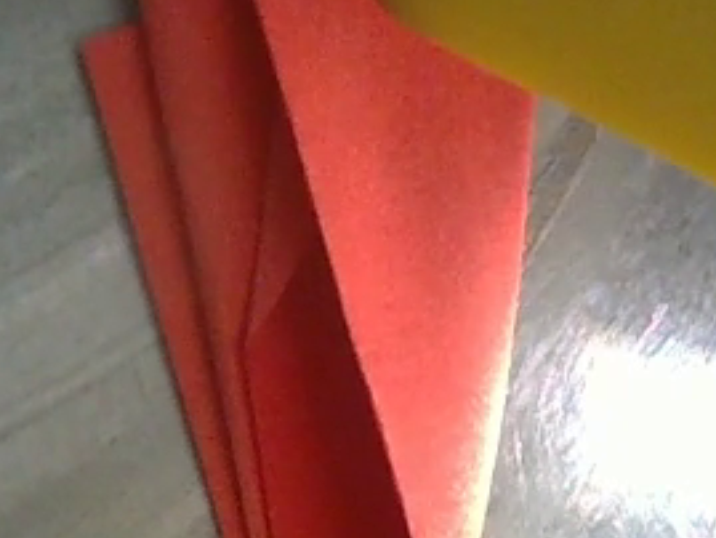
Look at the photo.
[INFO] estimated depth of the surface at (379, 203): 7.2 cm
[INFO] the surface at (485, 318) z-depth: 8.2 cm
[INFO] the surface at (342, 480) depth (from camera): 7.9 cm
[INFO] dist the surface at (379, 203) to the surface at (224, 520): 2.4 cm
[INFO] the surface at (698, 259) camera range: 12.3 cm
